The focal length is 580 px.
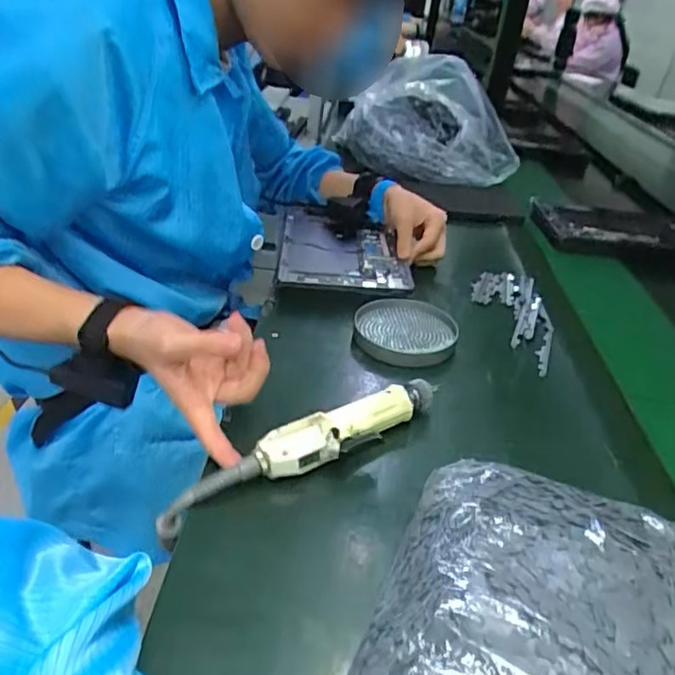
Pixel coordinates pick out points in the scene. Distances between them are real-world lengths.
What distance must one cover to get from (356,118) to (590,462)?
0.821 metres

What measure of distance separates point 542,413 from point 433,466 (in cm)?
14.8

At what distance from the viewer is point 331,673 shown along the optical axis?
333mm

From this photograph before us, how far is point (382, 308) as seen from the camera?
0.691 meters

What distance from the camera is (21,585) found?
26.7cm

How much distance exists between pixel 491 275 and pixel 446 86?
1.749 feet

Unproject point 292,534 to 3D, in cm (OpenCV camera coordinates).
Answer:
(-3.3, 14.1, 41.6)

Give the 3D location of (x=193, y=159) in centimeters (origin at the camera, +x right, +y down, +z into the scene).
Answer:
(-15.3, -18.9, 61.6)

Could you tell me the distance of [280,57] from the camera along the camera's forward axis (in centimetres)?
80.8

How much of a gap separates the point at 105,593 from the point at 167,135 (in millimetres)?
451

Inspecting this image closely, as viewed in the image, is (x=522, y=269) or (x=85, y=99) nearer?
(x=85, y=99)

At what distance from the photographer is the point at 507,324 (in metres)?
0.718

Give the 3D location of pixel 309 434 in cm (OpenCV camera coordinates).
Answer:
(-2.2, 7.7, 46.3)

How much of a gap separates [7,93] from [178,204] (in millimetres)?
193

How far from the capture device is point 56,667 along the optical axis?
0.787 ft

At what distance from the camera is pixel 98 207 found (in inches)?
23.06

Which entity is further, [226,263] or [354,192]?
[354,192]

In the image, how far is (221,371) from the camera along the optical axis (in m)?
0.510

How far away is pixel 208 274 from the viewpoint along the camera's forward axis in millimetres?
715

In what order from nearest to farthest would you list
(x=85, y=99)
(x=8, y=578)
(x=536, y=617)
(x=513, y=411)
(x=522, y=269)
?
(x=8, y=578) → (x=536, y=617) → (x=85, y=99) → (x=513, y=411) → (x=522, y=269)

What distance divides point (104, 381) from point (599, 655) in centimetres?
42.2

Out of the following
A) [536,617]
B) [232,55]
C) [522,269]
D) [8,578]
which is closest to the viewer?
[8,578]
